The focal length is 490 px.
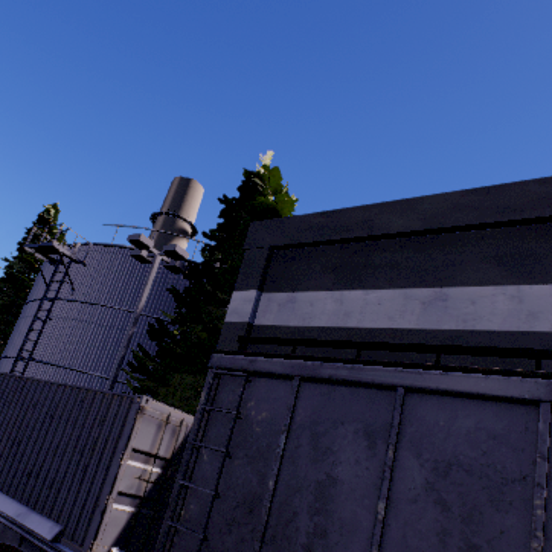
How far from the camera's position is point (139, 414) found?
802cm

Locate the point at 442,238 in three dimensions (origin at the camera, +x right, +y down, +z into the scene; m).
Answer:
(3.88, -0.84, 12.14)

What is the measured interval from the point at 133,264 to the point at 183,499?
56.4 feet

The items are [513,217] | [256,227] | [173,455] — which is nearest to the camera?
[173,455]

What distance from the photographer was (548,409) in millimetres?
4611

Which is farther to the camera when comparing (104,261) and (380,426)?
(104,261)

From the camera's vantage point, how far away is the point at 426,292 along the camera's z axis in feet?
38.3

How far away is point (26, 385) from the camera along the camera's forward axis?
1051 cm

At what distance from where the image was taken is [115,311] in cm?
2116

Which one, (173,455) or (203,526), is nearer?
(203,526)

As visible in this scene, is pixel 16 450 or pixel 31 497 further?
pixel 16 450

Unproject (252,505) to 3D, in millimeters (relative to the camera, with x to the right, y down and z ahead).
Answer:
(-301, 2762, 5685)

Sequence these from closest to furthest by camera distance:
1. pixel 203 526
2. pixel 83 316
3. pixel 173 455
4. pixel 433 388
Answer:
1. pixel 433 388
2. pixel 203 526
3. pixel 173 455
4. pixel 83 316

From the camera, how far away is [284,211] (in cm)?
1996

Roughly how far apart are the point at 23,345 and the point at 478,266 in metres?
19.4

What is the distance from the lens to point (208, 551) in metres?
5.69

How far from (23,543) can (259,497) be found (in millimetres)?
5236

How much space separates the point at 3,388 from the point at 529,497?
11.0m

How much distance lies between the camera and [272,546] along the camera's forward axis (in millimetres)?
5318

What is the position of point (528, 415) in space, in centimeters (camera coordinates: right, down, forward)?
(230, 131, 471)

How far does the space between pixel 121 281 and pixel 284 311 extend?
10997 mm

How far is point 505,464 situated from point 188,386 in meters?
12.7

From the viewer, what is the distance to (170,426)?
859 centimetres
